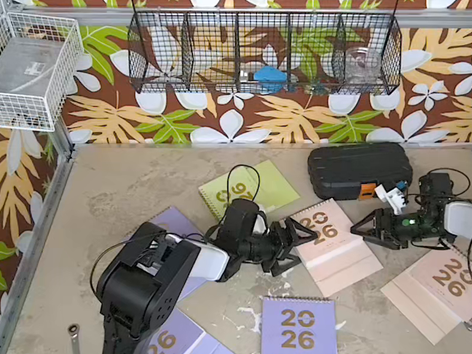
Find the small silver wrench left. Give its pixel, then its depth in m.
(73, 329), 0.902 m
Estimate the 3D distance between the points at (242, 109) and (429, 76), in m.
0.486
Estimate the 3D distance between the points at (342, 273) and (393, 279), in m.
0.111
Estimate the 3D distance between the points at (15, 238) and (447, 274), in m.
0.987
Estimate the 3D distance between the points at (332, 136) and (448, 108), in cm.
31.1
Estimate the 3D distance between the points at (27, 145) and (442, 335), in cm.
104.4
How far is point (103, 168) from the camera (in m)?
1.194
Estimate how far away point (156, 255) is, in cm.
63.9
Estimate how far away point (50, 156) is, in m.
1.209
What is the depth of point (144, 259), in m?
0.632
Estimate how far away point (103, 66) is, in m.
1.071
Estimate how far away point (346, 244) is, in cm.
100.7
